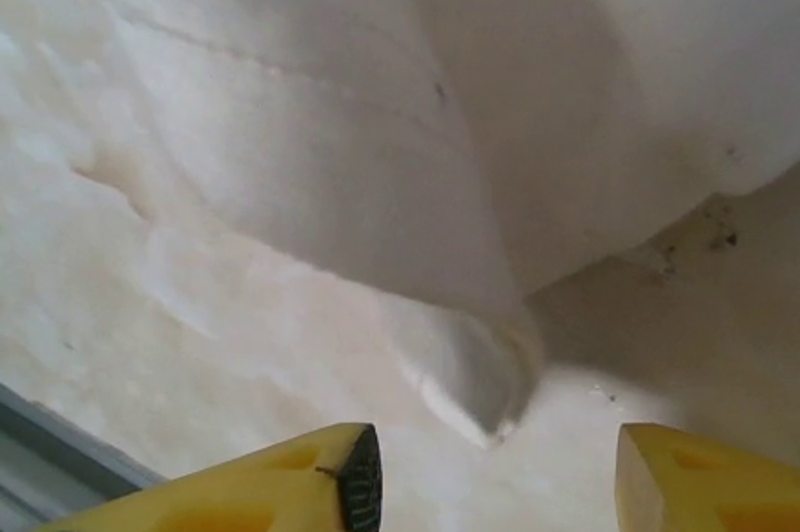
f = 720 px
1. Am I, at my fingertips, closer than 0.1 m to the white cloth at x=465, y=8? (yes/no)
Yes.
